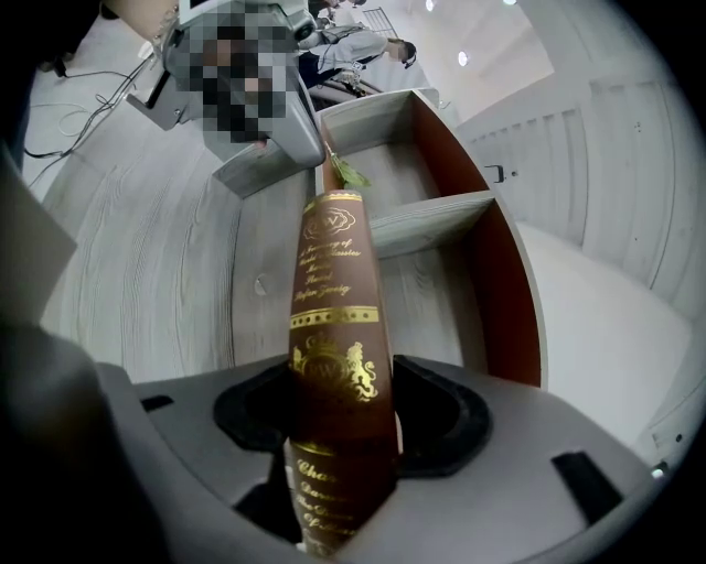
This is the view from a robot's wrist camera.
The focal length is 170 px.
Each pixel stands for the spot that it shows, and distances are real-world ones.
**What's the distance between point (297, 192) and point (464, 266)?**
Roughly 0.422 metres.

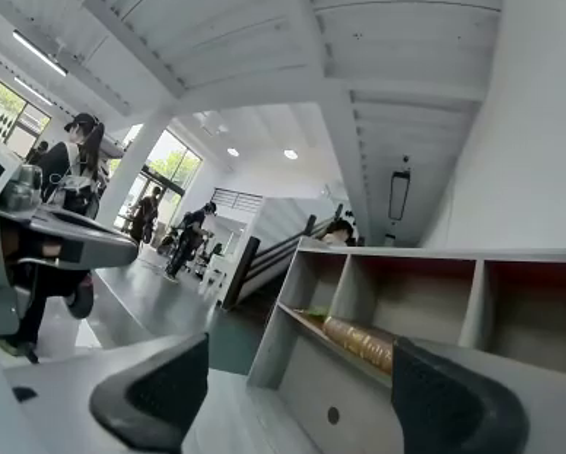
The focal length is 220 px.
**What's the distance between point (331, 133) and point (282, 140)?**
Roughly 2.130 metres.

